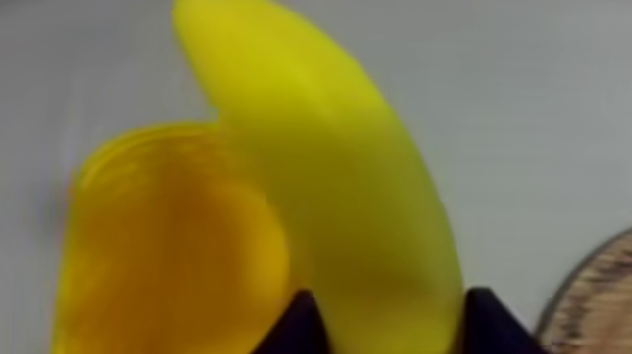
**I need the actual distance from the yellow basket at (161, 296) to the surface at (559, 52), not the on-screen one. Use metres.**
Approx. 0.416 metres

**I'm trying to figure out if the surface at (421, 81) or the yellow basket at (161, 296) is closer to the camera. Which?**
The yellow basket at (161, 296)

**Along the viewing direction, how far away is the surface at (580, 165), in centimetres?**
Approx. 47.3 centimetres

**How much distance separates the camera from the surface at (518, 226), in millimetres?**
Approx. 464 millimetres

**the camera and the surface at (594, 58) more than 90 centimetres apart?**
No

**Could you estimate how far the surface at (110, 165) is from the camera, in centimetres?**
Approx. 38.6 centimetres

